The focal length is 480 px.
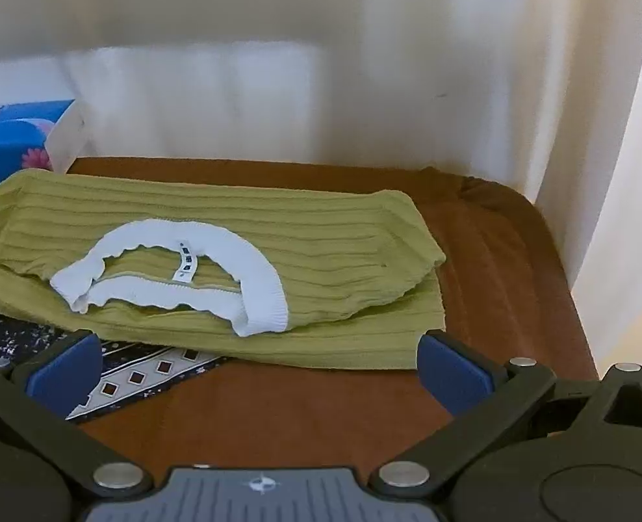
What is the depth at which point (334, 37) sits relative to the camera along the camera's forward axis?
1.413 feet

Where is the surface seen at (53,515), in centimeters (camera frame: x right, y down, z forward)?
(-3.1, 3.1, 4.6)

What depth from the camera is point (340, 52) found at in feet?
1.45

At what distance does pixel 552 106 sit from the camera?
1.408ft

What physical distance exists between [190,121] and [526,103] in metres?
0.36

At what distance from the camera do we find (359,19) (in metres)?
0.42

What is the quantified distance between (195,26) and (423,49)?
0.23 metres

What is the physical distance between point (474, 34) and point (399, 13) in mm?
77

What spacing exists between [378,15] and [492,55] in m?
0.12

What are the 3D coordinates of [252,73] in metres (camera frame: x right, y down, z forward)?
(-0.066, -0.188, 0.458)

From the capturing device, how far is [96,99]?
0.47 meters

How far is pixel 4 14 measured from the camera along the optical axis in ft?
1.25

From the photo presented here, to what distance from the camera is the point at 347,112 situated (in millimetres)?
490

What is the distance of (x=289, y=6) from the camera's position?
40.6cm

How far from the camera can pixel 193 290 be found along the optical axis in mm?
344

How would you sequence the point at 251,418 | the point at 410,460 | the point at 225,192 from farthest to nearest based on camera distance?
the point at 225,192 → the point at 251,418 → the point at 410,460

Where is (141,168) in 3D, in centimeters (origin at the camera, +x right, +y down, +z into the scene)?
(-18.3, -9.5, 46.9)

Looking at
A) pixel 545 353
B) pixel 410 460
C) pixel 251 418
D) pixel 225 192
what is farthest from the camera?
pixel 225 192

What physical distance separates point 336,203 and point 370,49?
162 mm

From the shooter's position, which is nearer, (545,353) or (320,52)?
(545,353)

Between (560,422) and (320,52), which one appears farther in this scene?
(320,52)

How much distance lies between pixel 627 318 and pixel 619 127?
291mm

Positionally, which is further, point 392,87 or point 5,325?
point 392,87
